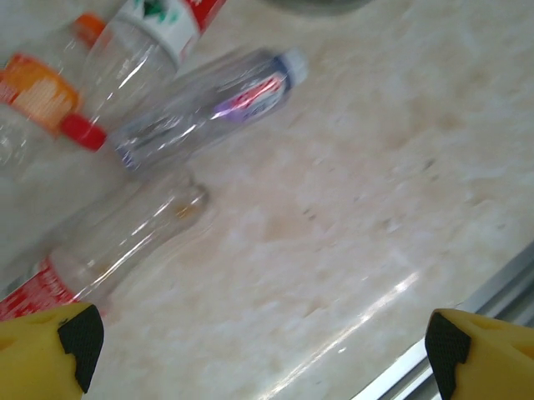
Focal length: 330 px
### Turning the photo 90 degrees so its left edge becomes the bottom, would the red cap at x=83, y=132 be above or below the gripper? Answer in JSON.
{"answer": "below"}

### If the camera wanted to lean toward the red label at x=37, y=292, which way would it lean, right or left? Answer in JSON.
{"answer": "left"}

### A caption banner slides in from one edge of the photo. From which edge, top or bottom, must it come to cover the red cap at x=83, y=132 before the red label at x=37, y=292? Answer in JSON.
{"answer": "top"}

